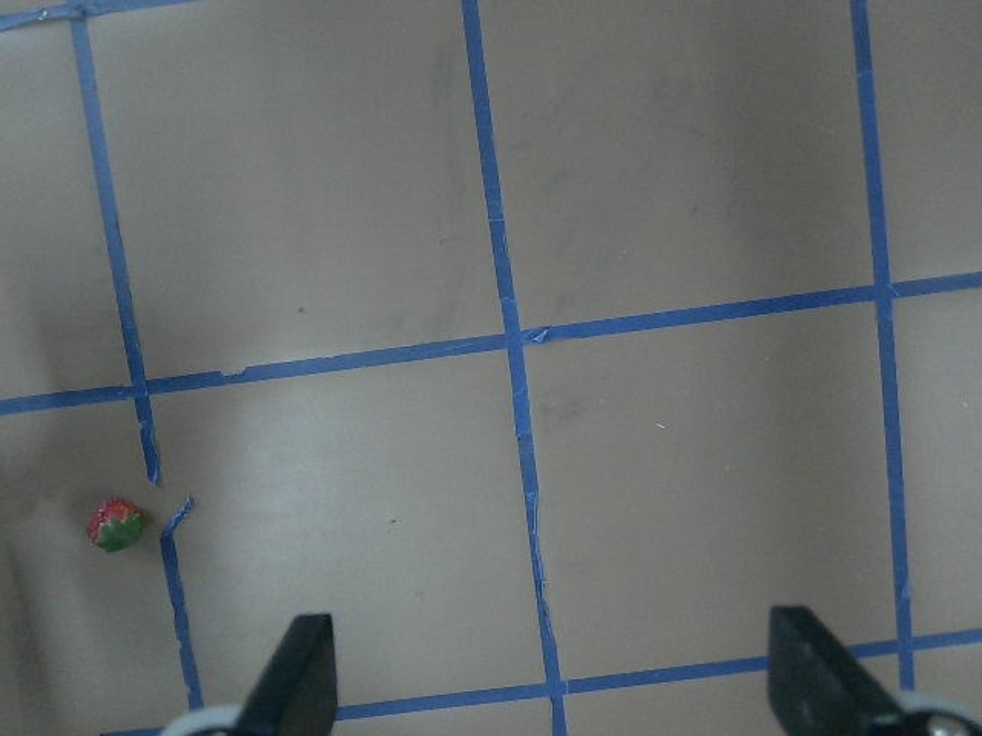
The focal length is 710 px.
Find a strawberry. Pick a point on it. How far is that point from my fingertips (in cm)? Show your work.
Where the fingertips would meet: at (547, 626), depth ~ 16.0 cm
Strawberry: at (117, 522), depth ~ 43.7 cm
Forward = object depth - fingertip depth = 43.7 - 16.0 = 27.7 cm
Right of the fingertips ~ -24.3 cm
Down from the fingertips ~ 3.6 cm
Distance = sqrt(forward**2 + right**2 + down**2) = sqrt(27.7**2 + (-24.3)**2 + 3.6**2) = 37.0 cm
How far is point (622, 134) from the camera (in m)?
0.438
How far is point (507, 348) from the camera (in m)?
0.453
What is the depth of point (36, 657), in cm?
48.0
